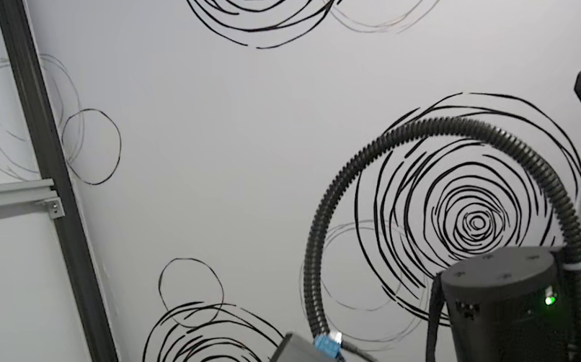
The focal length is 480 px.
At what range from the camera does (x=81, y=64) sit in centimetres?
86.5

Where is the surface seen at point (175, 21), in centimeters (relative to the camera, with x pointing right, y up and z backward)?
(-16.6, 22.1, -79.4)

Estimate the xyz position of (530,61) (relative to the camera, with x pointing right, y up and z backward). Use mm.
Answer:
(315, 144, -608)

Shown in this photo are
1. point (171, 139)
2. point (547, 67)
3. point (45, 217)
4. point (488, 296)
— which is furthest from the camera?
point (45, 217)

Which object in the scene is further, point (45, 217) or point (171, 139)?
point (45, 217)

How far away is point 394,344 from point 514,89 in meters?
0.384

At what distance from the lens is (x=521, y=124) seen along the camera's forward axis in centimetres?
61.7

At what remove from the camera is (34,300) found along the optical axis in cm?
81.6

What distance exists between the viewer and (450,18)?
25.28 inches

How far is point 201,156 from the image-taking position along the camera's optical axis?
79.8cm

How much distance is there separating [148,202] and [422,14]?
51.4 centimetres

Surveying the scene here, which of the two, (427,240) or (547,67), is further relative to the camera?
(427,240)

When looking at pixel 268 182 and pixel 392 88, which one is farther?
pixel 268 182

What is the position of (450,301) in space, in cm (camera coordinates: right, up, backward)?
(8.2, -5.8, -23.1)

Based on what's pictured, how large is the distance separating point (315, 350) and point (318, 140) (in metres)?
0.518

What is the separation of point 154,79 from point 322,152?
11.58 inches

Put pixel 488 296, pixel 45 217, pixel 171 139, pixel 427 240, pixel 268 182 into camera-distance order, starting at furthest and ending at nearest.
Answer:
pixel 45 217
pixel 171 139
pixel 268 182
pixel 427 240
pixel 488 296

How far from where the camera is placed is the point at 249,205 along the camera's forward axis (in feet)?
2.543

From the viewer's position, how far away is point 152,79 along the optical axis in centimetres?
81.8

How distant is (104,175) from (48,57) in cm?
20.1

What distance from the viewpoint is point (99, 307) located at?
88.7 centimetres

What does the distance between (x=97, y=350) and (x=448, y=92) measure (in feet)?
2.345

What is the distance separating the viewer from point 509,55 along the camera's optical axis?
617 mm
